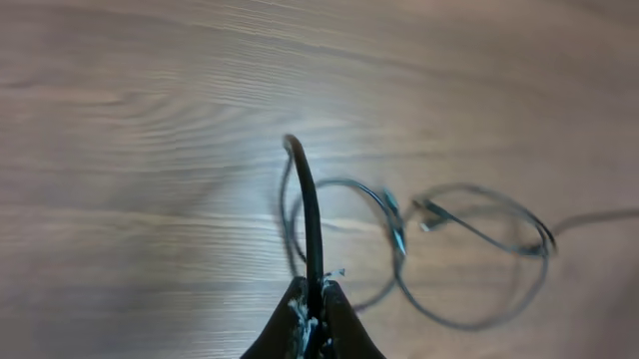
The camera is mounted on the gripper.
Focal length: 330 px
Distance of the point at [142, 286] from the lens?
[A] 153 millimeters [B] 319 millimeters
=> B
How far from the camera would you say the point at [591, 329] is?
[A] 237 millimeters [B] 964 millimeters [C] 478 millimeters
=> C
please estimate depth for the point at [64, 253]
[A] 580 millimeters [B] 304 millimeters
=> B
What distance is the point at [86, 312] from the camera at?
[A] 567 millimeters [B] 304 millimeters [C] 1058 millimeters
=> B
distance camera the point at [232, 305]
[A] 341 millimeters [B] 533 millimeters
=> A
